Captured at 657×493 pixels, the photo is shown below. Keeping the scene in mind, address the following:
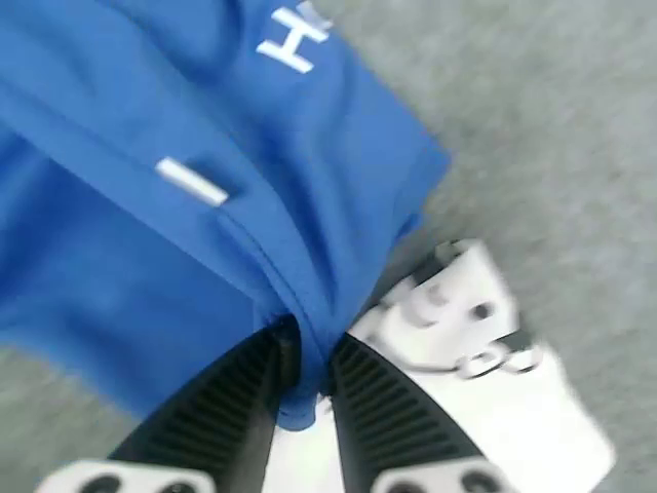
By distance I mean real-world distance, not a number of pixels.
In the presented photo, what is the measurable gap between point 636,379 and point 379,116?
0.24 m

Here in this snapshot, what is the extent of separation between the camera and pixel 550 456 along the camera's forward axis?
0.24m

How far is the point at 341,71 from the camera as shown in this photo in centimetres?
17.0

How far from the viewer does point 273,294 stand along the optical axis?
13.4cm

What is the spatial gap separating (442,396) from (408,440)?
14.9cm

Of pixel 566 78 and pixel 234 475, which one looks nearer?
pixel 234 475

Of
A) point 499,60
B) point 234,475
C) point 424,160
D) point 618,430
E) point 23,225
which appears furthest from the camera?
point 618,430

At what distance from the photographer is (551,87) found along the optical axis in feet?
0.74

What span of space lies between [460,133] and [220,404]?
167mm

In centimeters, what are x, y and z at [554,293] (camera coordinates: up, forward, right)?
(-2.5, 25.1, 11.7)

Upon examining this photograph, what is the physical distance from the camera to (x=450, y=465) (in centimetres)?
7.6

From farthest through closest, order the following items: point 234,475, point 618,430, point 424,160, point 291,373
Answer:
point 618,430
point 424,160
point 291,373
point 234,475

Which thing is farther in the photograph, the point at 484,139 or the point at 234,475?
the point at 484,139

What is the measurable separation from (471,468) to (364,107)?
134mm

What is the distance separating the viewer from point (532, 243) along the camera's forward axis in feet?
0.79

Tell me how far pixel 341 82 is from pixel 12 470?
0.652 feet

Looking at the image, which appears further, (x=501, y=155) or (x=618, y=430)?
(x=618, y=430)

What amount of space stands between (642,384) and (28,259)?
0.33 m

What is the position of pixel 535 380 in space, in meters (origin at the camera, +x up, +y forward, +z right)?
(-0.068, 0.236, 0.100)

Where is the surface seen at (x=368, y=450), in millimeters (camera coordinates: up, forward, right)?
(-38, 87, 6)

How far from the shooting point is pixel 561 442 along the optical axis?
23.8 centimetres

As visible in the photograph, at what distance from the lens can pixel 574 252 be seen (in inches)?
9.84

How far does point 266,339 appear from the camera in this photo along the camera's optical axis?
0.391 feet
